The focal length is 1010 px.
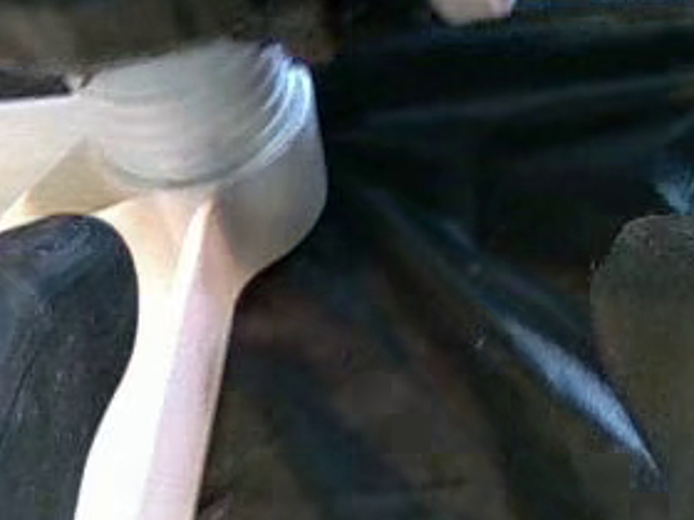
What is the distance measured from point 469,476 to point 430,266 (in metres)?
0.048

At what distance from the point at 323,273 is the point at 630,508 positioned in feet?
0.255

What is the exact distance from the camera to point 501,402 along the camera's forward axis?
195mm

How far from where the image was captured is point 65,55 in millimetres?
177

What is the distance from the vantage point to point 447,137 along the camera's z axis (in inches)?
9.32

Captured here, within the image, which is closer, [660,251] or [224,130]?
[660,251]

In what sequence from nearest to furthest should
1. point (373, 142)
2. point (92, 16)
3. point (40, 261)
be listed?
point (40, 261) → point (92, 16) → point (373, 142)

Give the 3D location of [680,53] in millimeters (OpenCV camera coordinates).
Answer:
(78, -49, 239)

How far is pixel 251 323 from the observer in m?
0.213

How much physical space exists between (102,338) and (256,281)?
0.421ft

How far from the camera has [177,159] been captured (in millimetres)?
198

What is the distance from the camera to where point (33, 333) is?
0.076 meters

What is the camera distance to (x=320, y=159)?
221mm

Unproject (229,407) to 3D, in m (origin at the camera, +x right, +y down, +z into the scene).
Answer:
(-0.023, 0.029, 0.201)

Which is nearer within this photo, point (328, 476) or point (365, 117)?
point (328, 476)

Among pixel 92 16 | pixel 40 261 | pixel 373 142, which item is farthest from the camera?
pixel 373 142

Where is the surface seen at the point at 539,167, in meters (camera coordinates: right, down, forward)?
(0.042, -0.021, 0.228)

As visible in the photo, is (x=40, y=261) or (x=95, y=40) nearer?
(x=40, y=261)

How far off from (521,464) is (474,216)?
5.8 cm

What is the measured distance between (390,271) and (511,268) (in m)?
0.025

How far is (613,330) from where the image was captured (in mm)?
104

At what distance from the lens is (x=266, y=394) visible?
202 millimetres

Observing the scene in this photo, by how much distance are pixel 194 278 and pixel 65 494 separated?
4.05 inches
